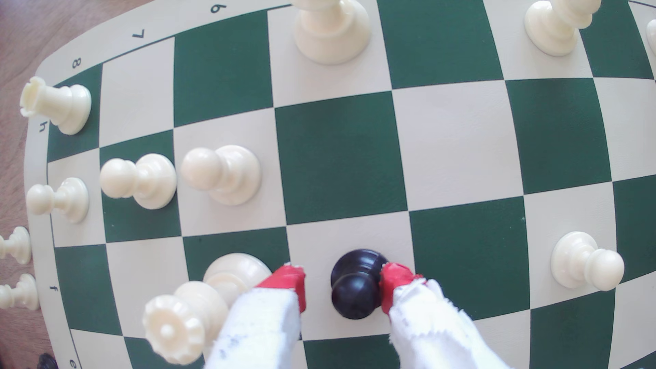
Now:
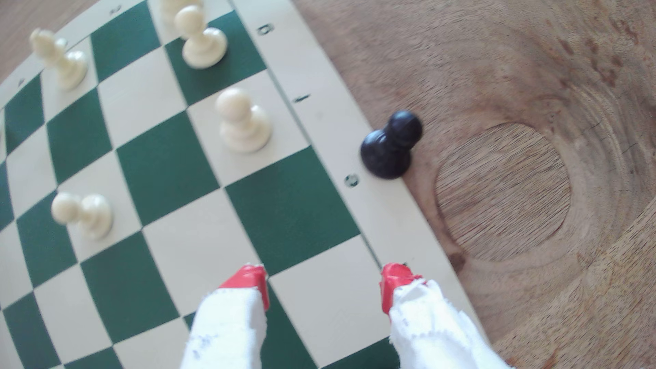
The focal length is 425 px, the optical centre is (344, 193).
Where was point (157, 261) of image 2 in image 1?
[616, 319]
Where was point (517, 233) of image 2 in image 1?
out of view
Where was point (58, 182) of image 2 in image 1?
[527, 189]
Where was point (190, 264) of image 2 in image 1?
[636, 326]
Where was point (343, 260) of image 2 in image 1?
out of view
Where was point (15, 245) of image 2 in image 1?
[401, 249]
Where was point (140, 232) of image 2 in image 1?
[614, 287]
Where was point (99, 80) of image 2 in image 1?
[591, 74]
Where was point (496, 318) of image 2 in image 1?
out of view
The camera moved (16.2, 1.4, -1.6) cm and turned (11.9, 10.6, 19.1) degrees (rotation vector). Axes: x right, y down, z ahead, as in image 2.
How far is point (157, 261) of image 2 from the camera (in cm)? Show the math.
In image 1: (616, 319)
Lens distortion: too large to triangulate
Estimated depth ≈ 14.1 cm
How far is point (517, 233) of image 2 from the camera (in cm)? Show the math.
In image 1: out of view, so can't triangulate
Estimated depth ≈ 15.1 cm
